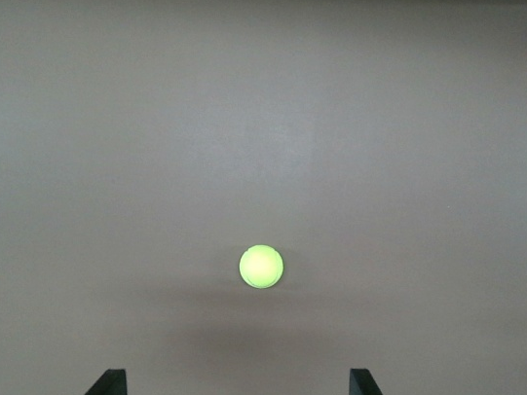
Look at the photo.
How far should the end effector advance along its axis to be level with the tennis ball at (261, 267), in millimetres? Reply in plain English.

To be level with the tennis ball at (261, 267), the gripper must still advance 393 millimetres.

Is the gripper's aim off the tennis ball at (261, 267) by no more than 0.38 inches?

No.

